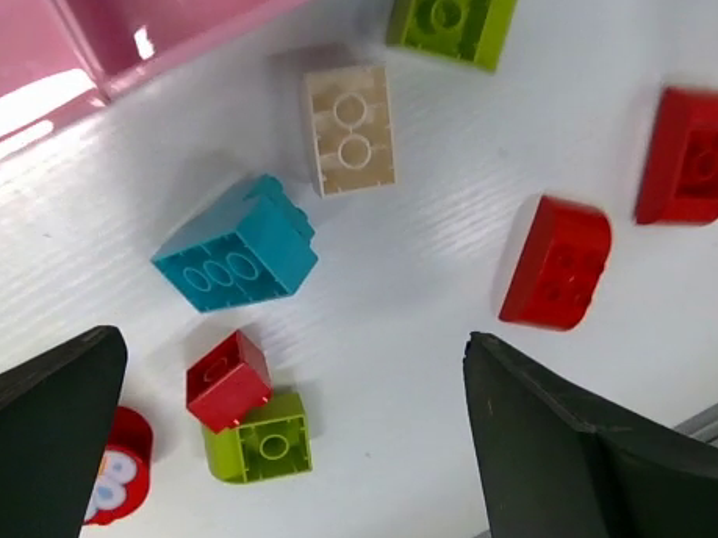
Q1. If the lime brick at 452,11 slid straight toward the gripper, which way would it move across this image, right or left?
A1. left

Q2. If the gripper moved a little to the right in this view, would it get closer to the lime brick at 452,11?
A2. yes

